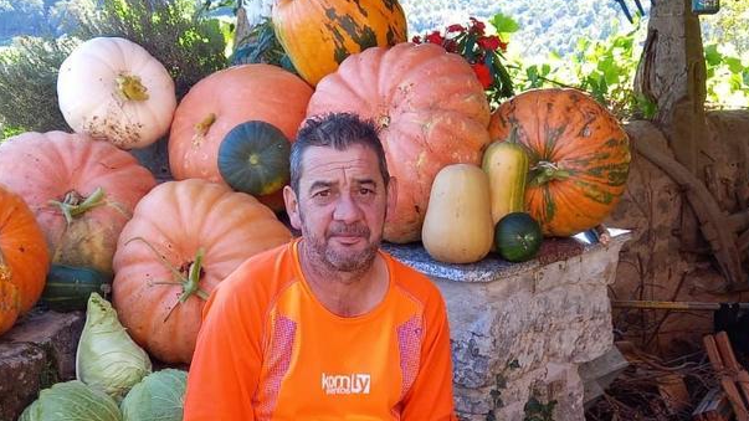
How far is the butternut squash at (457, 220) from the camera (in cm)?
340.8
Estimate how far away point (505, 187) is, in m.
3.55
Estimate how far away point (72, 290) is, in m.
3.70
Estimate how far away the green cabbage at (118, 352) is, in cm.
336.7
